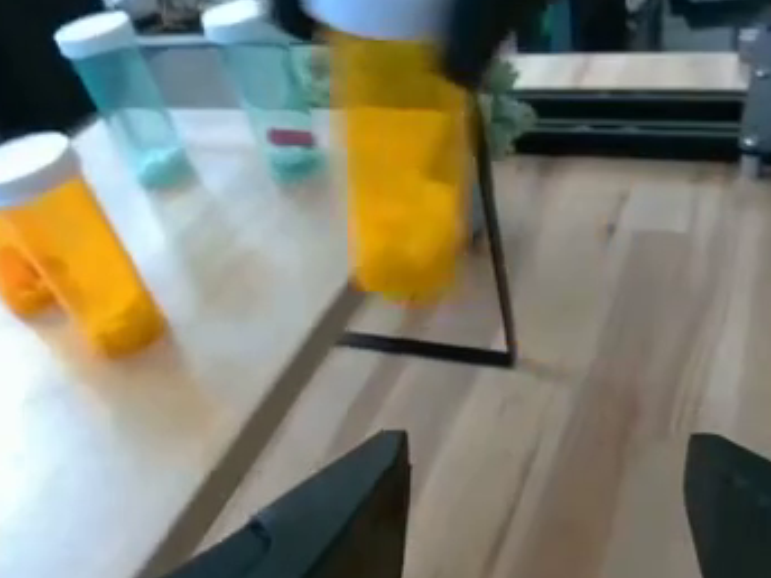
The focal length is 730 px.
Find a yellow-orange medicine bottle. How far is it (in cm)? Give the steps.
Position in the image: (25, 180)
Edge pixels: (5, 144), (139, 345)
Apparent size = sqrt((139 - 5)^2 + (345 - 144)^2) = 242 px
Physical size ≈ 6.4 cm
Distance from the camera = focal length * physical size / apparent size = 730 * 6.4 / 242 = 19.3 cm
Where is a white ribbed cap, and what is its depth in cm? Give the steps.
Position in the image: (95, 34)
Edge pixels: (56, 44), (130, 26)
Apparent size = sqrt((130 - 56)^2 + (44 - 26)^2) = 76 px
Physical size ≈ 2.6 cm
Distance from the camera = focal length * physical size / apparent size = 730 * 2.6 / 76 = 25.0 cm
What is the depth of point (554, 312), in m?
0.425
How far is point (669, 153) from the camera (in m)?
0.524
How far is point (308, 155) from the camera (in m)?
0.281
